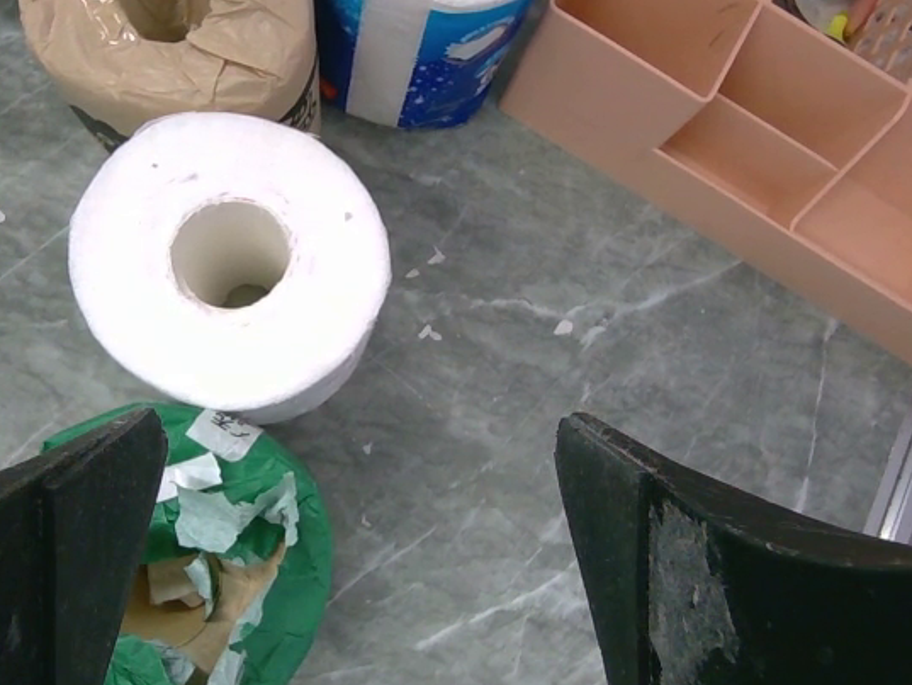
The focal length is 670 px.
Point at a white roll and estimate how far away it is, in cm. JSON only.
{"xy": [214, 211], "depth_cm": 23.6}
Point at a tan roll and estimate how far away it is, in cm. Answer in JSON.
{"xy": [146, 31], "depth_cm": 25.8}
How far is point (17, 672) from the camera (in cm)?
9.1
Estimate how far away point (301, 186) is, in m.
0.236
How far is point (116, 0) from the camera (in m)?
0.243
